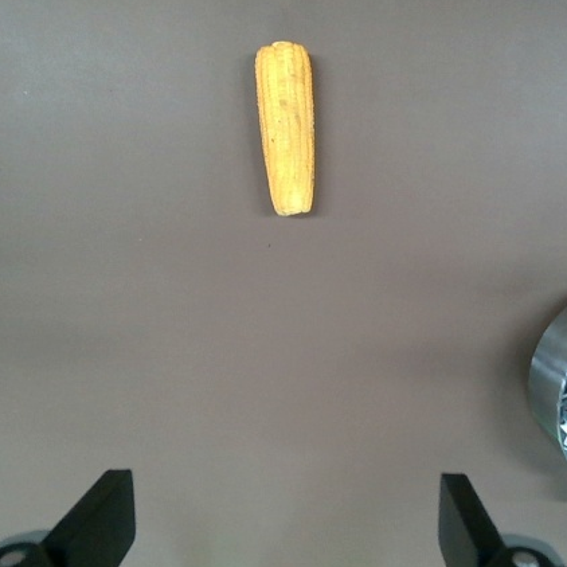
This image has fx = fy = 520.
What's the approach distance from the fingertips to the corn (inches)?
Approximately 12.9 inches.
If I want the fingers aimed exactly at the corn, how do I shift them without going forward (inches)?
Roughly 0.9 inches left and 8.0 inches up.
